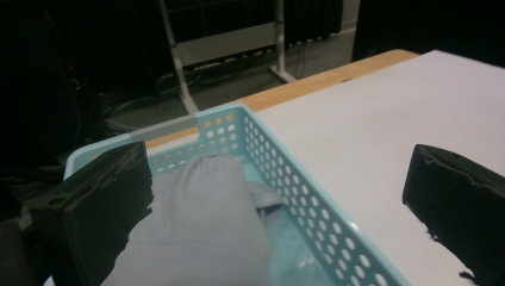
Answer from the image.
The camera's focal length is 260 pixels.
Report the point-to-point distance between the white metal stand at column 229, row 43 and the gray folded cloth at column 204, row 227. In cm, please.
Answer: ~180.5 centimetres.
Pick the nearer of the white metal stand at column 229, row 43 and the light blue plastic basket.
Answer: The light blue plastic basket.
